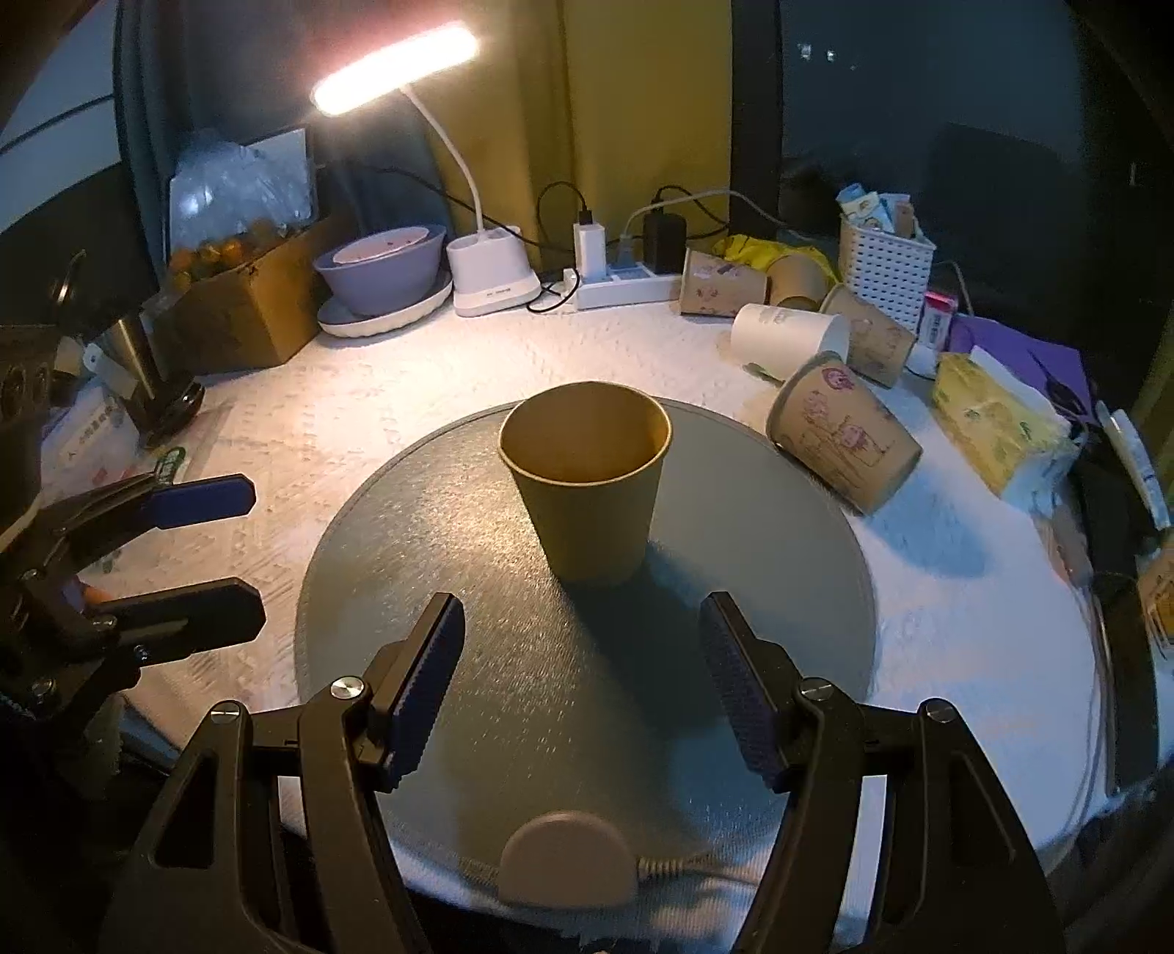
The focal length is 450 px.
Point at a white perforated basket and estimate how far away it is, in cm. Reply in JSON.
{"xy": [886, 269], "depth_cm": 34.6}
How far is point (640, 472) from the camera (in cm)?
15.6
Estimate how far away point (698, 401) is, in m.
0.32
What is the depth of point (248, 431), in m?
0.34
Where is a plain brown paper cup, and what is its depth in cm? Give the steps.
Location: (585, 448)
Edges: (553, 572), (598, 381)
Apparent span = sqrt((598 - 553)^2 + (572 - 381)^2) = 196 px
Real span ≈ 9.0 cm
Depth = focal length * real span / apparent span = 450 * 9.0 / 196 = 20.7 cm
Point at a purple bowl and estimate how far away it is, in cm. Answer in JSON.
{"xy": [385, 282], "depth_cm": 42.0}
